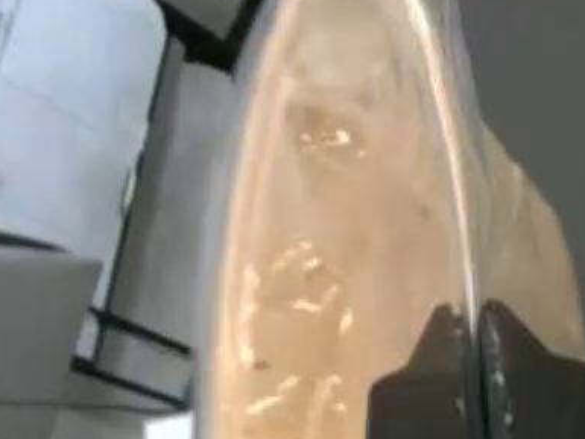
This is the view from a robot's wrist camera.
Please compare point [572, 386] and point [152, 85] and say which is nearer to the camera. Answer in a sentence.

Point [572, 386] is nearer.

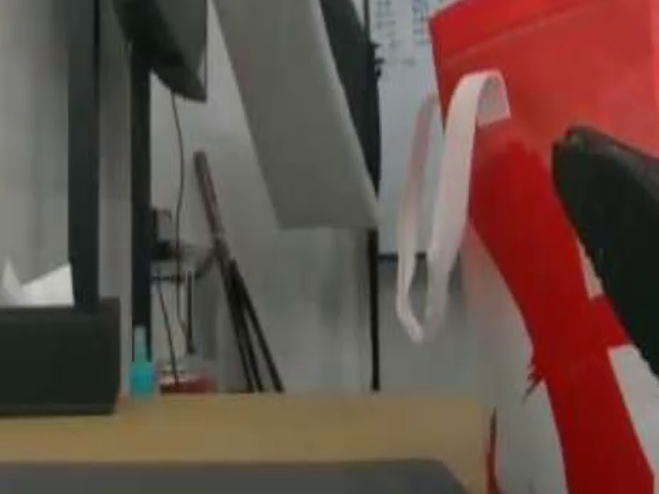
Please compare point [287, 243] and point [84, 347] and say which is nearer to the camera. Answer in a sentence.

Point [84, 347] is nearer.

